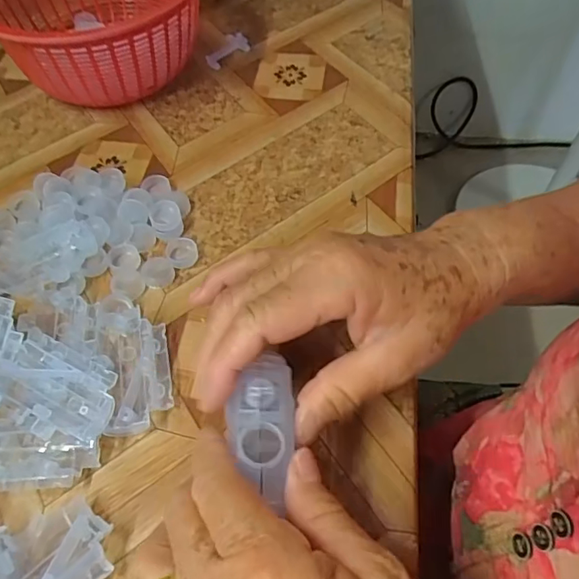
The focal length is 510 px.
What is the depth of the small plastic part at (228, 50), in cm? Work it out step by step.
Opposite edges: (206, 63), (246, 38)
Real span ~ 4.2 cm
Apparent span = sqrt((246 - 206)**2 + (63 - 38)**2) = 47 px
Distance from the camera = focal length * real span / apparent span = 510 * 4.2 / 47 = 45.6 cm
